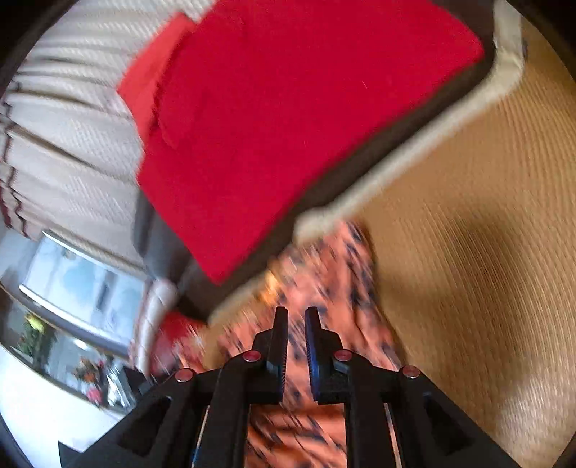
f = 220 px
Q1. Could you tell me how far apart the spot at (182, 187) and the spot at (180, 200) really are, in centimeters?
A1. 4.4 centimeters

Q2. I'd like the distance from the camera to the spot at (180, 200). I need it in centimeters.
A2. 57.5 centimeters

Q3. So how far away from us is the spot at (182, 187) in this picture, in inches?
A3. 21.6 inches

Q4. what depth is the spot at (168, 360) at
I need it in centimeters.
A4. 65.0 centimeters

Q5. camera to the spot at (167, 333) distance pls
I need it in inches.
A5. 27.8 inches

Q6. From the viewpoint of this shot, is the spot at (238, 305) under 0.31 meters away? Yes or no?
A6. no

